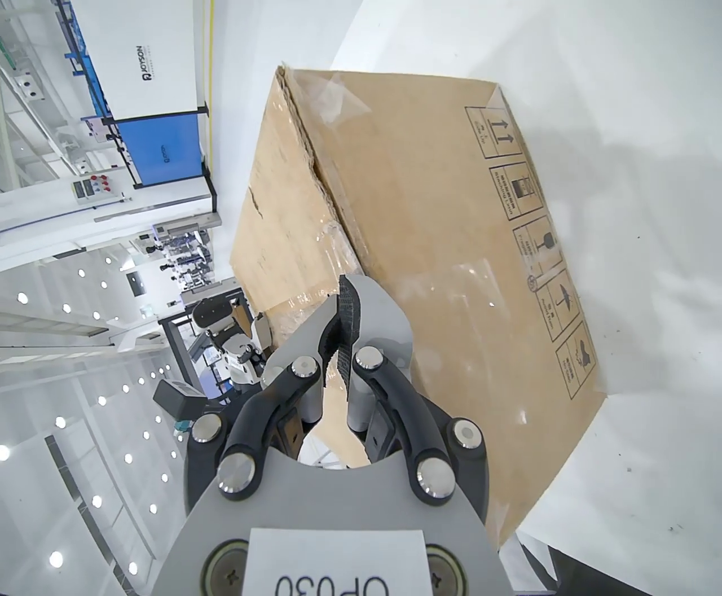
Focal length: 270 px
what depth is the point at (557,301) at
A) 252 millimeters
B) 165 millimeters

B

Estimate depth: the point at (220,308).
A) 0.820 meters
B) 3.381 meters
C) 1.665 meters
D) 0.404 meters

D

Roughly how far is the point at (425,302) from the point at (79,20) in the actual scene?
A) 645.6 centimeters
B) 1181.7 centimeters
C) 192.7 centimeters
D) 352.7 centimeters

D

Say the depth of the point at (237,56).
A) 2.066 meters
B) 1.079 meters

A

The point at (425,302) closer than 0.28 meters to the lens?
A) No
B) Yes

B

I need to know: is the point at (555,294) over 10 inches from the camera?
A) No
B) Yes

A

